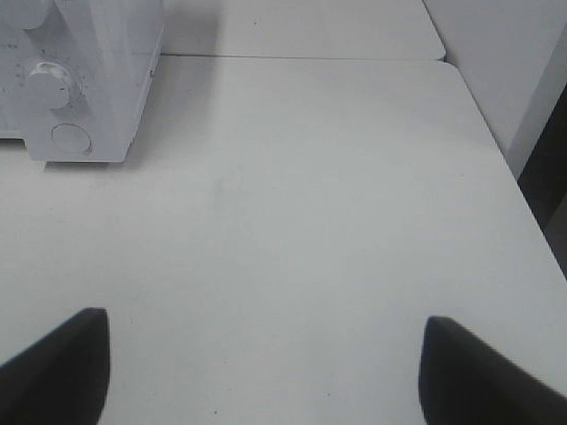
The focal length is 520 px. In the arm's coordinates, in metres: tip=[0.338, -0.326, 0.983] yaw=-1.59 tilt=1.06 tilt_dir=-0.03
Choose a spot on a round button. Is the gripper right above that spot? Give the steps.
Round button: at (24, 2)
Going straight down, the gripper lands: below the picture
Gap right in the picture ≈ -0.177 m
Gap up in the picture ≈ 0.319 m
Picture right, in the arm's axes = (cos(yaw), sin(yaw)) = (cos(-1.59), sin(-1.59)) = (-0.019, -1.000)
Picture up, in the arm's axes = (-sin(yaw), cos(yaw)) = (1.000, -0.019)
Move = gap right × picture right + gap up × picture up = -0.177 × (-0.019, -1.000) + 0.319 × (1.000, -0.019) = (0.322, 0.171) m
Target = tip + move = (0.338, -0.326) + (0.322, 0.171) = (0.660, -0.155) m
Length of the move = √(0.322² + 0.171²) = 0.365 m
Lined up (within 0.02 m)? 0.365 ≥ 0.02, so no
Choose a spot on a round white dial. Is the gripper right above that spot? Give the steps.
Round white dial: at (52, 88)
Going straight down, the gripper lands: below the picture
Gap right in the picture ≈ -0.176 m
Gap up in the picture ≈ 0.314 m
Picture right, in the arm's axes = (cos(yaw), sin(yaw)) = (cos(-1.59), sin(-1.59)) = (-0.019, -1.000)
Picture up, in the arm's axes = (-sin(yaw), cos(yaw)) = (1.000, -0.019)
Move = gap right × picture right + gap up × picture up = -0.176 × (-0.019, -1.000) + 0.314 × (1.000, -0.019) = (0.317, 0.170) m
Target = tip + move = (0.338, -0.326) + (0.317, 0.170) = (0.655, -0.156) m
Length of the move = √(0.317² + 0.170²) = 0.360 m
Lined up (within 0.02 m)? 0.360 ≥ 0.02, so no
